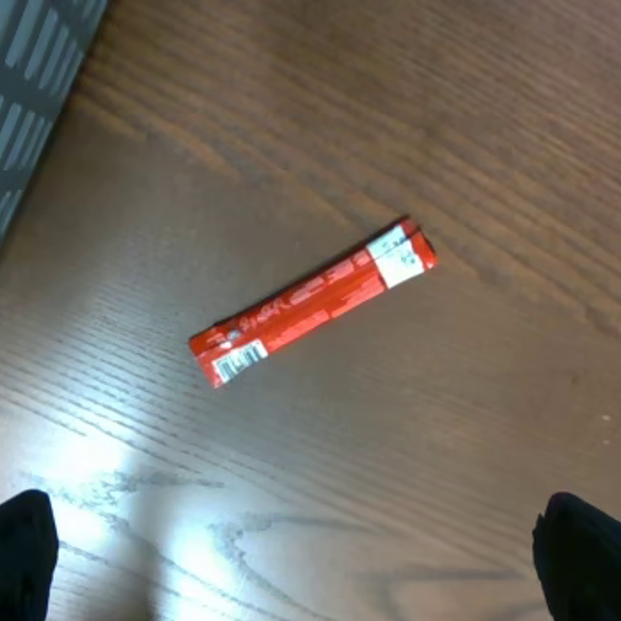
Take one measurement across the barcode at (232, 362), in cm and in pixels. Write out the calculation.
Real span: about 3.4 cm
Edge pixels: (216, 373), (263, 345)
Span in the image = sqrt((263 - 216)^2 + (373 - 345)^2) = 55 px
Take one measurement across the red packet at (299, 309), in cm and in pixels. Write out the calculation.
Real span: about 15.8 cm
Edge pixels: (199, 365), (424, 240)
Span in the image = sqrt((424 - 199)^2 + (365 - 240)^2) = 257 px
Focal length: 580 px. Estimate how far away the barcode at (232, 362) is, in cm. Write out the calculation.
Distance from the camera = focal length * real span / span in the image = 580 * 3.4 / 55 = 35.9 cm
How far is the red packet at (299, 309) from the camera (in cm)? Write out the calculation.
Distance from the camera = focal length * real span / span in the image = 580 * 15.8 / 257 = 35.7 cm
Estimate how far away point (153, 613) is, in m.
0.388
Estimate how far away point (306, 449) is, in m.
0.378
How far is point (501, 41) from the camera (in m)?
0.346
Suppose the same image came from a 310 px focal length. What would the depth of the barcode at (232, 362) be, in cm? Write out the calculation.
Distance from the camera = focal length * real span / span in the image = 310 * 3.4 / 55 = 19.2 cm
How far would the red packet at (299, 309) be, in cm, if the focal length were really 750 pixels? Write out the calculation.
Distance from the camera = focal length * real span / span in the image = 750 * 15.8 / 257 = 46.1 cm
